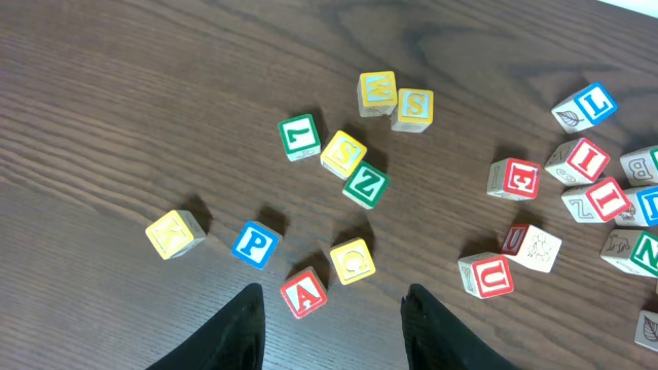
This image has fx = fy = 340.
After the wrist spins the camera 360 degrees about its viewing axis, where does the white picture cube at (531, 247) appear, right or left?

right

Should a centred tool travel towards or away from the right side of the frame to grab the white picture cube at (531, 247)?

towards

